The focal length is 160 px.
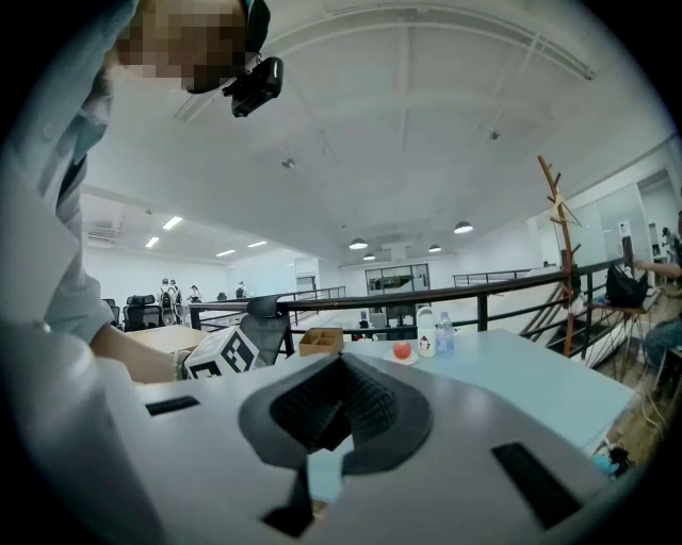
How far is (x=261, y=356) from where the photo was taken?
0.937 m

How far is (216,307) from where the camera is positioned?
52.47 inches

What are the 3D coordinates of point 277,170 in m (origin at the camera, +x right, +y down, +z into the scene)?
(-1.335, -2.094, 2.786)

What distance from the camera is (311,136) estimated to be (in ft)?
7.250

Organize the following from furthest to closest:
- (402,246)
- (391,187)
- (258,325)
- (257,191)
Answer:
(402,246), (391,187), (257,191), (258,325)

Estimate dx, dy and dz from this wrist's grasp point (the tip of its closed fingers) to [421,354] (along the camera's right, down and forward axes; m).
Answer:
(0.352, 0.307, 0.519)

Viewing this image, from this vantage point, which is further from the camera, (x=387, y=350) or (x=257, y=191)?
(x=257, y=191)

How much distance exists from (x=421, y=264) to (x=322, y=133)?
20.725 ft

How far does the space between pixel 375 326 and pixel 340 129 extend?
776.9 cm

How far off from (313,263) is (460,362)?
552.8cm

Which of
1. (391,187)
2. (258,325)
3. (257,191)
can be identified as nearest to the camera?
(258,325)

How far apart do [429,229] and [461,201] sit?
6.446 ft

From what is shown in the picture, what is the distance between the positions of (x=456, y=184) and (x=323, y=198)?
3696 mm

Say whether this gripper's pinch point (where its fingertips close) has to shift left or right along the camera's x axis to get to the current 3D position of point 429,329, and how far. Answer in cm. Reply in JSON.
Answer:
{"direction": "right", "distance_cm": 37.7}

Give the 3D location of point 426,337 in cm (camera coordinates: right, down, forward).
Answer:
(35.6, 27.5, 61.5)

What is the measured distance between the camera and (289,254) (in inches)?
218.33

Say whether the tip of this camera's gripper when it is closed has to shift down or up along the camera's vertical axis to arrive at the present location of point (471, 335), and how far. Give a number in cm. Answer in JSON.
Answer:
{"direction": "down", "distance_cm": 30.1}

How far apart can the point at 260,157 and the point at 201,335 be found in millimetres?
2959

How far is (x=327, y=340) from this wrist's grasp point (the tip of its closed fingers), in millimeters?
771

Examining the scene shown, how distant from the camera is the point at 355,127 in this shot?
2140 mm

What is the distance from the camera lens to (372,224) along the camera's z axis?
18.590 ft

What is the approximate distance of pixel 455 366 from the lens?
0.494 m

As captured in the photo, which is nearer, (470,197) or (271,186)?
(271,186)

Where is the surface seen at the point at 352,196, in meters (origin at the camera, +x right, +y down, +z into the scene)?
(0.234, -2.096, 4.065)

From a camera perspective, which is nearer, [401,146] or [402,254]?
[401,146]

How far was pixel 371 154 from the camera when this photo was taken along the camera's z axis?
2.796 meters

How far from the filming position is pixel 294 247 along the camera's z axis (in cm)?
385.8
